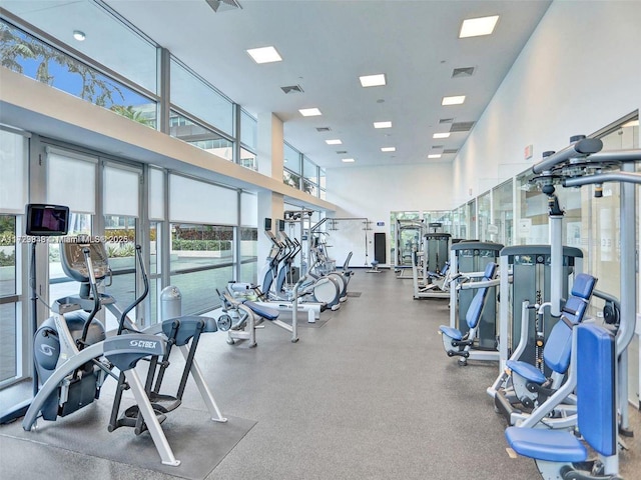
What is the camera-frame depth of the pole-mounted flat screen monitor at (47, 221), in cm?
255.9
